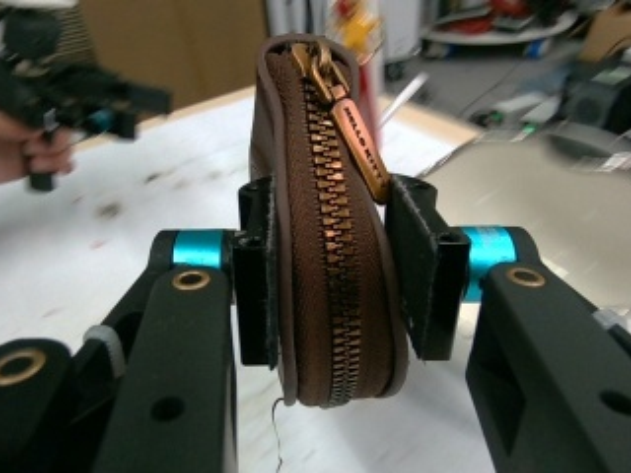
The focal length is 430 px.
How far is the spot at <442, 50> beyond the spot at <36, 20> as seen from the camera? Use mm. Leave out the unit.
2255
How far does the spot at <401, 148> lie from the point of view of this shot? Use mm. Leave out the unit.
461
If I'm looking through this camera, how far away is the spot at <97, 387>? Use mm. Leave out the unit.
61
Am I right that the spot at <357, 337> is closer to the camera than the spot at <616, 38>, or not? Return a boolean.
true
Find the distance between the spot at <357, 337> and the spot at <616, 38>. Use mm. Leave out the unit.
2613
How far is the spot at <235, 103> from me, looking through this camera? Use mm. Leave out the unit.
620
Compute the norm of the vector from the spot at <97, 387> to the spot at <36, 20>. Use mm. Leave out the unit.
368
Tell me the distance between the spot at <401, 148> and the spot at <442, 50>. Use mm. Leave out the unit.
2437
